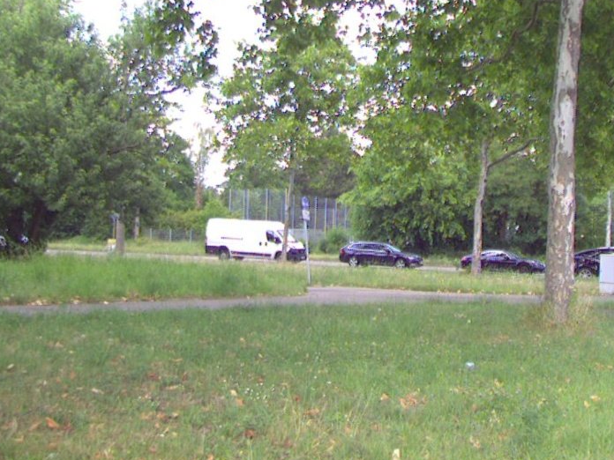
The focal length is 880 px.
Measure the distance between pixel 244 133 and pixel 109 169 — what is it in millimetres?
12367

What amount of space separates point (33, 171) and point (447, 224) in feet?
139

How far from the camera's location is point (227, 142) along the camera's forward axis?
43751mm

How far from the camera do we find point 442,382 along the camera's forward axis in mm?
7610

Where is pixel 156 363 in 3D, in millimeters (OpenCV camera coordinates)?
(-1462, 1251, 8439)

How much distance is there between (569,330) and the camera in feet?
38.8

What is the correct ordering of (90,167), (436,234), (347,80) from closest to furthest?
(90,167), (347,80), (436,234)

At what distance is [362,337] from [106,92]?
18731mm

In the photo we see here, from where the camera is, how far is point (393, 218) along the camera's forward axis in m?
64.4

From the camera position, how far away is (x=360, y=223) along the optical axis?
66936 millimetres

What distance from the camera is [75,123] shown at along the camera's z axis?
2389 cm

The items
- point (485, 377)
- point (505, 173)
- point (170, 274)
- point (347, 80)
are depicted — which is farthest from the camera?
point (505, 173)

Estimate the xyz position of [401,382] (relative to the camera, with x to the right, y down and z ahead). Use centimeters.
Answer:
(81, 127, 760)

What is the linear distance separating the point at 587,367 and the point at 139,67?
2159 cm

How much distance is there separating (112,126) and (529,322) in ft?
55.6

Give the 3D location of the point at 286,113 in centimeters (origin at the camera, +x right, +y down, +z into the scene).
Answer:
(-106, -564, 4399)

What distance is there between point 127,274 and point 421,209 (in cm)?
4590

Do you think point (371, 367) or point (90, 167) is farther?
point (90, 167)

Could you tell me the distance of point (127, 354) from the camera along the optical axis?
867 centimetres

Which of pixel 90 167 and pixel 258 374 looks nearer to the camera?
pixel 258 374

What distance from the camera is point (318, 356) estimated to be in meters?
8.66

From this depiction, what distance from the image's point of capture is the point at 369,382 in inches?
304

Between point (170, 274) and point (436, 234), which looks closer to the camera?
point (170, 274)
